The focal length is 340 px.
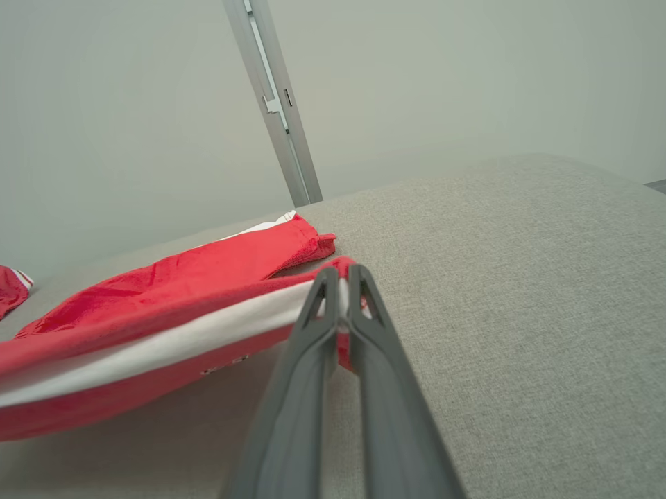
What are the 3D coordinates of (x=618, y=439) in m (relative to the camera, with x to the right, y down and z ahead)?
(0.149, 0.099, 0.173)

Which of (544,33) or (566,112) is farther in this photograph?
(566,112)

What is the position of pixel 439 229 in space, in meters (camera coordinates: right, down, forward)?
(0.113, -0.022, 0.362)

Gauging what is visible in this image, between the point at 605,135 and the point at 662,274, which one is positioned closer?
the point at 662,274

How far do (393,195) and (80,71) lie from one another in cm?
68.1

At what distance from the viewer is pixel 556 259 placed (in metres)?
0.285

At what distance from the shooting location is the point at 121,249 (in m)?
0.867

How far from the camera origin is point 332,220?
440 millimetres

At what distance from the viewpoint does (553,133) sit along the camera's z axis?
78.9 centimetres

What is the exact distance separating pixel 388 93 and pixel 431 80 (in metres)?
0.094

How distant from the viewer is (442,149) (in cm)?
79.7

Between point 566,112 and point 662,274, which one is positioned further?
point 566,112

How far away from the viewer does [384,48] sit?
2.253 feet

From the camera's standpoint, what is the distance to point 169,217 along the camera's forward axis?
2.734ft

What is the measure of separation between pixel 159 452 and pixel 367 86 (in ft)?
2.353

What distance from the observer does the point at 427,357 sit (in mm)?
236

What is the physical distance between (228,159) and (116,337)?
2.335 feet
